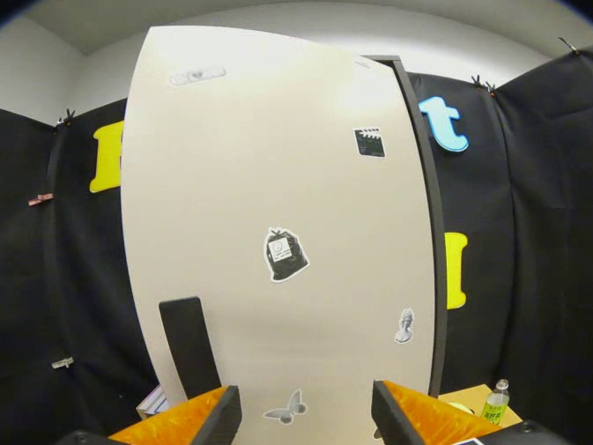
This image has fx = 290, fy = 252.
The 3D distance between the small clapperboard at (368, 142) and the spot at (441, 415) comes to 333 mm.
In camera coordinates, the spot at (393, 174) has a depth of 348 mm.
Checking the small clapperboard at (368, 142) against the spot at (463, 196), the one with less depth is the small clapperboard at (368, 142).
The z-distance from the camera to the spot at (441, 415) is 81 mm.
